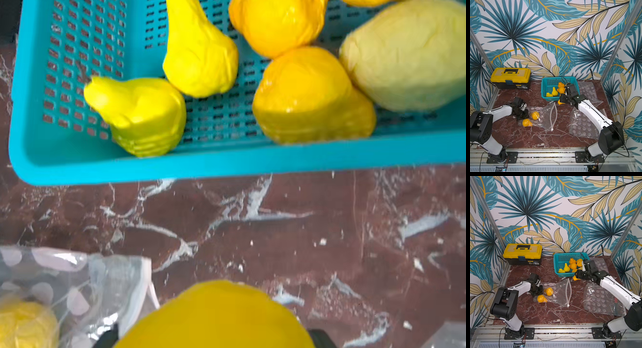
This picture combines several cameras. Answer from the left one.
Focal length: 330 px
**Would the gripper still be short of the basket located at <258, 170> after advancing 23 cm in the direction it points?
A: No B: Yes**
A

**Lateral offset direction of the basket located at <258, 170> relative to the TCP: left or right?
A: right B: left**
A

